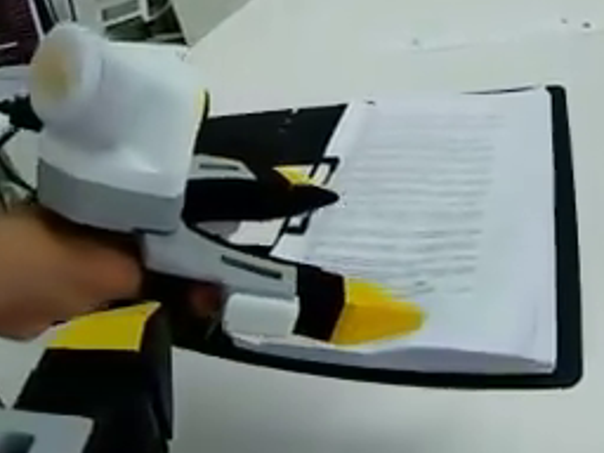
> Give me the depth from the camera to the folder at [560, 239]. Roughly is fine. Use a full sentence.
Seen from the camera, the folder at [560, 239] lies at a depth of 31 cm.
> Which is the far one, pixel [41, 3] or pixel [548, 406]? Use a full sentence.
Of pixel [41, 3] and pixel [548, 406], the more distant from the viewpoint is pixel [41, 3].
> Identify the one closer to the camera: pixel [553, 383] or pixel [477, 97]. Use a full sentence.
From the camera's viewpoint, the closer of pixel [553, 383] and pixel [477, 97] is pixel [553, 383].
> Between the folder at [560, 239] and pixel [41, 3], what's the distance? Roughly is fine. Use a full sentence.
A straight line from the folder at [560, 239] to pixel [41, 3] would be 66 cm long.
